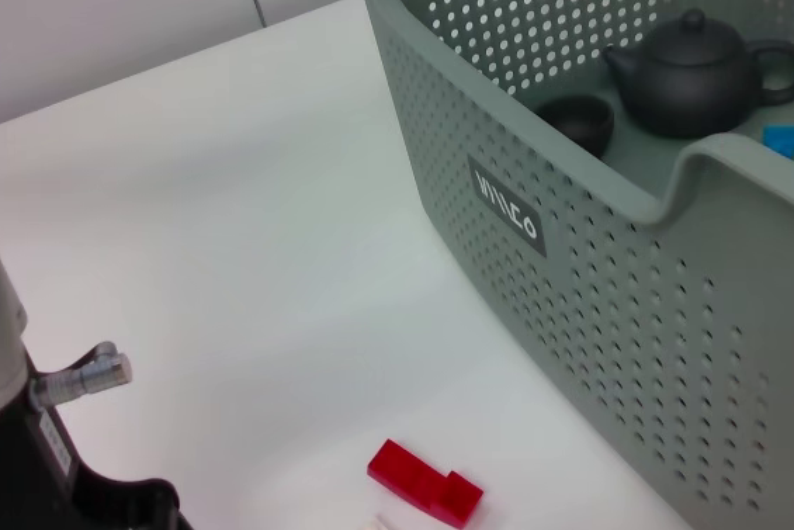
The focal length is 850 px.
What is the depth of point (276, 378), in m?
0.425
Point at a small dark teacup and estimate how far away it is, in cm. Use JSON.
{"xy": [575, 121], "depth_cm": 51.0}
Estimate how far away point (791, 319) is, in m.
0.206
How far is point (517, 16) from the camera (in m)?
0.497
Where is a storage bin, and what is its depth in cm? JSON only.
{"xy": [572, 286], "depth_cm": 30.7}
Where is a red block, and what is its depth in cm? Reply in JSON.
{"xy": [425, 484], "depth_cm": 35.4}
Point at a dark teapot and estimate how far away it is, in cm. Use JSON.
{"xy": [699, 73], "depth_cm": 48.1}
